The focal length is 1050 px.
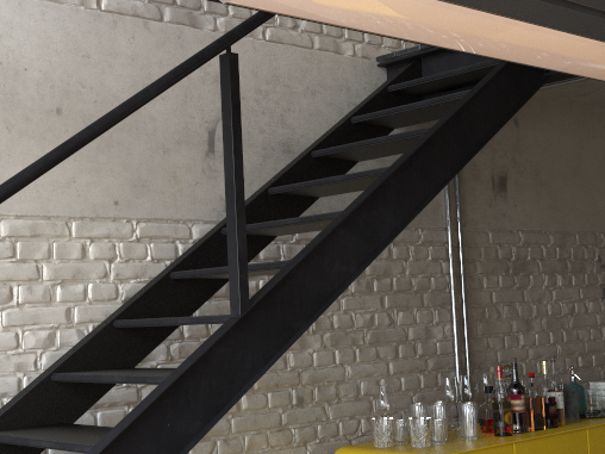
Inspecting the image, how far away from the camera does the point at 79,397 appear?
138 inches

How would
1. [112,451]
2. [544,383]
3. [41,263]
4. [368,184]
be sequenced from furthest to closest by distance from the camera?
[544,383] → [368,184] → [41,263] → [112,451]

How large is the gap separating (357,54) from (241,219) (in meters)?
2.01

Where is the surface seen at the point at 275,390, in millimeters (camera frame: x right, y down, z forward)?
(-112, 679, 4384)

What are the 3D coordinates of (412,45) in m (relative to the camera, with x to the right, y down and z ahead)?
(0.54, -0.89, 5.18)

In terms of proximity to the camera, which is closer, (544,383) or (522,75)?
(522,75)

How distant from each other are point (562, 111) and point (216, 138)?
2551 millimetres

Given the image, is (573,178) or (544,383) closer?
(544,383)

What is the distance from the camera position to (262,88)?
4.47 metres

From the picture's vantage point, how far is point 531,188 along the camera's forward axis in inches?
226

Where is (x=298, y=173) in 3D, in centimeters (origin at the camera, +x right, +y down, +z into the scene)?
(-2, -22, 427)

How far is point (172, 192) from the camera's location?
13.5ft

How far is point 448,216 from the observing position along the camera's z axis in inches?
205

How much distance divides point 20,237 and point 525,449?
2.25 meters

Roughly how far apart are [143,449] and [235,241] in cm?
66

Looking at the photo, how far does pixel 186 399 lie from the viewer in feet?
9.65

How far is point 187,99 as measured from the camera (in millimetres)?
4195

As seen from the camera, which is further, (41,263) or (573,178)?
(573,178)

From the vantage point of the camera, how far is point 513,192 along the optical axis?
222 inches

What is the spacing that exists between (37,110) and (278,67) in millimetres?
1201

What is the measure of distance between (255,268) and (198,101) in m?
1.05

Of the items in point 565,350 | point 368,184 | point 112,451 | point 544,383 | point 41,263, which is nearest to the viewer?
point 112,451

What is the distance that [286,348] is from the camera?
3.19 meters
